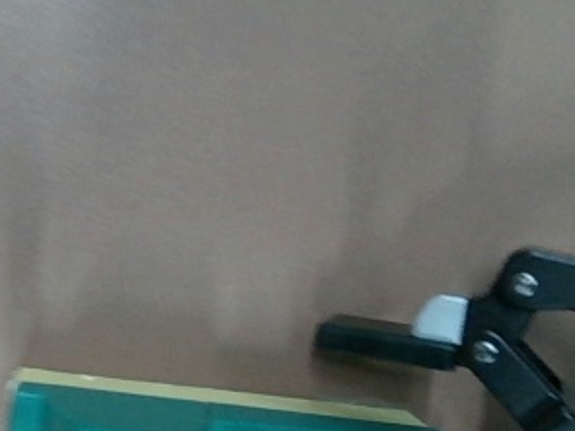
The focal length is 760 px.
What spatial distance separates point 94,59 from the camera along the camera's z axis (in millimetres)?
211

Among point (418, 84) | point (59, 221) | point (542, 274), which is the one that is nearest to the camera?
point (542, 274)

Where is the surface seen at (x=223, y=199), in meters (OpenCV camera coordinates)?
(-0.019, -0.004, 0.220)

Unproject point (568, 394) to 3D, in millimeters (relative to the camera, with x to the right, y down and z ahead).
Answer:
(70, 46, 196)

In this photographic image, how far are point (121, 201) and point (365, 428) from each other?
9.3 centimetres

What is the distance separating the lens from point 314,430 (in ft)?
0.643

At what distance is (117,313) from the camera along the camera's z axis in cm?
21.3

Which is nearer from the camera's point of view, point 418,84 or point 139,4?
point 139,4

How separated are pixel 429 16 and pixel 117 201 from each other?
106 mm

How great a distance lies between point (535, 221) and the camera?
24.4 centimetres

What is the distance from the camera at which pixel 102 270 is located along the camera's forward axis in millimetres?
212

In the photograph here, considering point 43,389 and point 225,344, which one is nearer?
point 43,389

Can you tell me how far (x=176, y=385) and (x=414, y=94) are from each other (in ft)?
0.363

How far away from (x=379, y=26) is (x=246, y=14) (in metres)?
0.039

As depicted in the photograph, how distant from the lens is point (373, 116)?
0.756ft

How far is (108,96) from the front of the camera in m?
0.212

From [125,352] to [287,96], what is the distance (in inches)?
3.45

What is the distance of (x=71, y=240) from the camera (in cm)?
21.0

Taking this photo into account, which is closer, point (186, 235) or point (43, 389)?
point (43, 389)

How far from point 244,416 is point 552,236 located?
0.376 ft

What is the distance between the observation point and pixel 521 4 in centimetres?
24.0

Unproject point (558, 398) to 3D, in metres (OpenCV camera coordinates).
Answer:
(0.064, 0.044, 0.186)

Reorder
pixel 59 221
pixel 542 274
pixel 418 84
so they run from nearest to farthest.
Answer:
pixel 542 274 < pixel 59 221 < pixel 418 84
